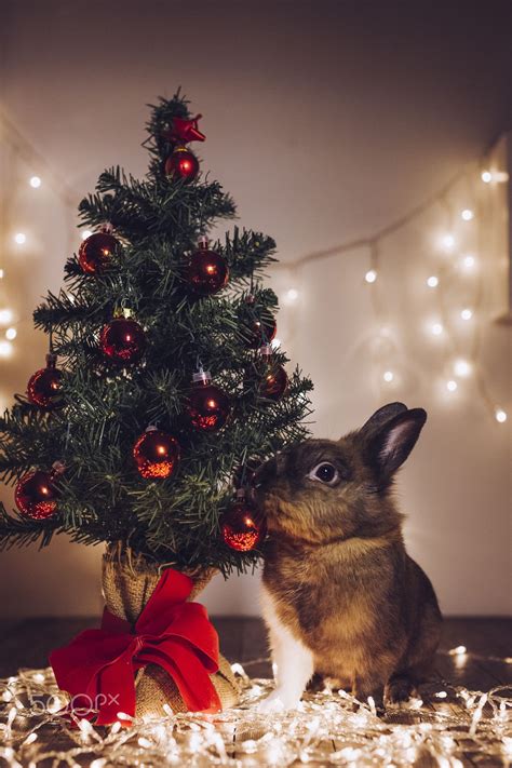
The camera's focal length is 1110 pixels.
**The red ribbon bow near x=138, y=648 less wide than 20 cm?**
Yep

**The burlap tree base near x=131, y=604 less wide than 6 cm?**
Nope

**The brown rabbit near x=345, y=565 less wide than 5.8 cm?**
Nope

